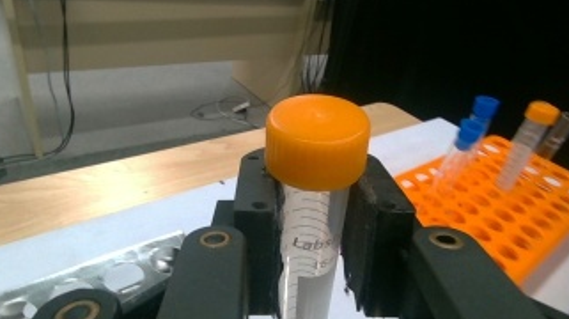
To slide the test tube located at (543, 114) away from the centre of the photo, which side of it should I push, right or left?
Answer: left
After turning this image 90 degrees to the right, is the test tube located at (543, 114) in the top or bottom half?
Answer: bottom
Would panning the wrist camera slightly right bring the orange rack located at (520, 220) nearer the image centre?
Answer: yes
